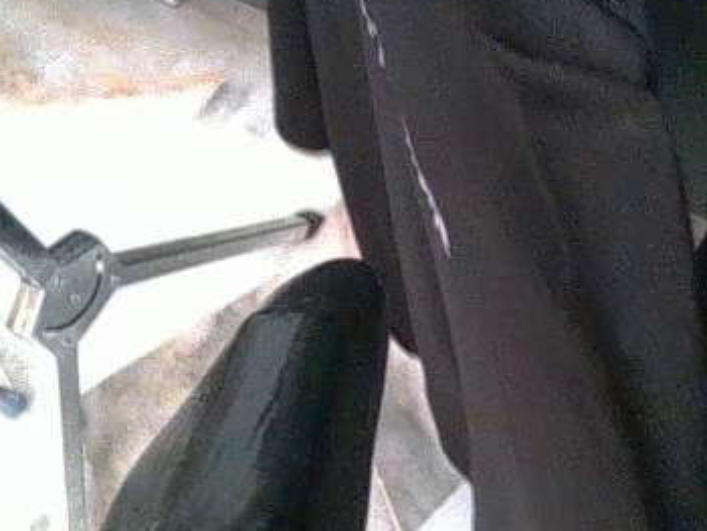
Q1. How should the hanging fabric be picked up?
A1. Pinch a fold gently and lift slowly.

Q2. Now find how far the black cloth at pixel (x=512, y=128) is from the spot at (x=574, y=330). [inches]
A2. 0.8 in

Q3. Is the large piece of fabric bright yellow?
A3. No, the fabric is very dark, close to black.

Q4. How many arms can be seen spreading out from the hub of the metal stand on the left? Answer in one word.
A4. Three

